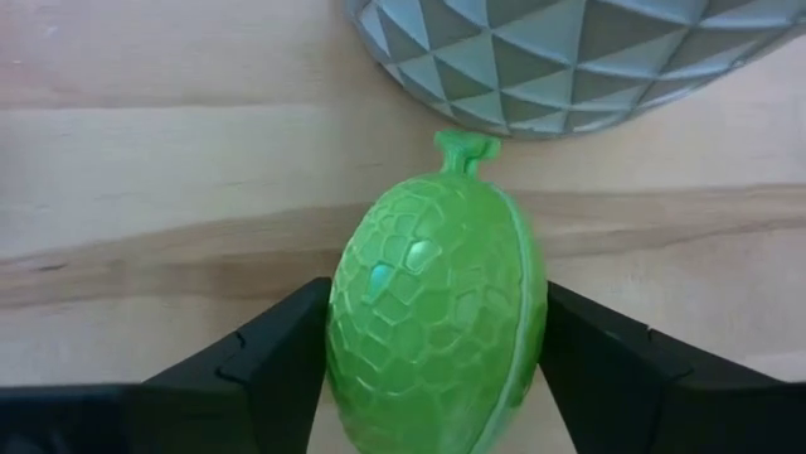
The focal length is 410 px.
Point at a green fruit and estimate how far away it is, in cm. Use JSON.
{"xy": [437, 322], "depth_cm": 8.0}
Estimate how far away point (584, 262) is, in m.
0.131
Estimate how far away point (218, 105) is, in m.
0.123
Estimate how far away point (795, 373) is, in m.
0.135
